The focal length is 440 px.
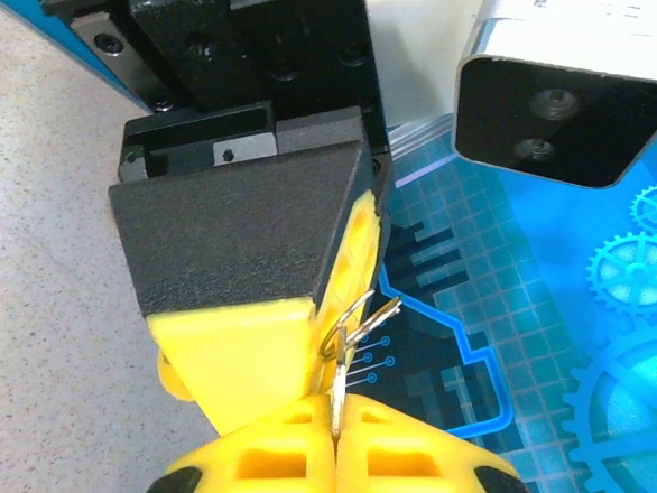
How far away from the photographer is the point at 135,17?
85 millimetres

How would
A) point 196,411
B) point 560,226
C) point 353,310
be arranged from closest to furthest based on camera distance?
point 353,310, point 196,411, point 560,226

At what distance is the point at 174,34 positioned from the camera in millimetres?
88

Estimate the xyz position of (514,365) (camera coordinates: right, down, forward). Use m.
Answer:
(0.275, 0.177, 0.644)

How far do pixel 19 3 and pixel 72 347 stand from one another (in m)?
0.456

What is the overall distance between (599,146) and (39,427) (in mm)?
450

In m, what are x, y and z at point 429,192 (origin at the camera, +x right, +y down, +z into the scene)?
(0.193, -0.103, 0.837)

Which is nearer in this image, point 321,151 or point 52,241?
point 321,151

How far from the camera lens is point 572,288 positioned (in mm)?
643

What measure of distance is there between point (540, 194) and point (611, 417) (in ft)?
1.143

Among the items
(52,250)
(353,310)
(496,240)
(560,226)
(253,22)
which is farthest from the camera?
(496,240)

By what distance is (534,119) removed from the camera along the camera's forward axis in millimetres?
100

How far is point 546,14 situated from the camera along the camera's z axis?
88 millimetres

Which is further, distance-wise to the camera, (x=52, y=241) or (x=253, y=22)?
(x=52, y=241)

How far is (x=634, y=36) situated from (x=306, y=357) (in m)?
0.086

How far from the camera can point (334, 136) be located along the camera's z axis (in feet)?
0.320

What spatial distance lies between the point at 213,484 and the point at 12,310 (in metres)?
0.428

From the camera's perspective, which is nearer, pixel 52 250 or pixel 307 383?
pixel 307 383

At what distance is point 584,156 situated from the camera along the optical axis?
10.4 cm

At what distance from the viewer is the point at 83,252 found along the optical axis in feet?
1.564

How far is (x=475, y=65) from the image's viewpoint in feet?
0.297

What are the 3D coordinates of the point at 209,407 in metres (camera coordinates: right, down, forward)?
(-0.025, 0.034, 0.092)

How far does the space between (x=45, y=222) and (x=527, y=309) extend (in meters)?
0.646
